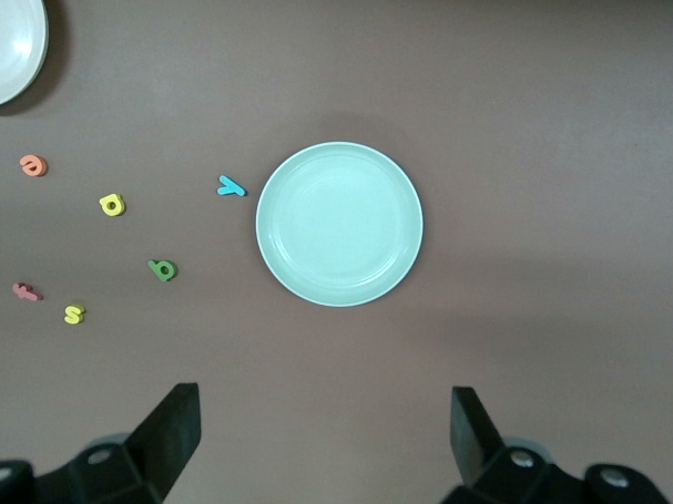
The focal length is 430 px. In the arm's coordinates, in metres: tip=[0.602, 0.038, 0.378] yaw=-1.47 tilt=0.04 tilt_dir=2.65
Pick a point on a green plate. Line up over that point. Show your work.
Green plate: at (340, 223)
Where the gripper would land: (353, 242)
Offset right in the image ≈ -0.015 m
Offset up in the image ≈ 0.024 m
Image right, in the arm's axes = (cos(yaw), sin(yaw)) = (cos(-1.47), sin(-1.47)) = (0.101, -0.995)
Image up, in the arm's axes = (-sin(yaw), cos(yaw)) = (0.995, 0.101)
Move = offset right × image right + offset up × image up = -0.015 × (0.101, -0.995) + 0.024 × (0.995, 0.101) = (0.022, 0.017) m
Target = tip + move = (0.602, 0.038) + (0.022, 0.017) = (0.624, 0.055) m
Distance to move = √(0.022² + 0.017²) = 0.028 m
Already lined up (within 0.02 m)? 0.028 ≥ 0.02, so no
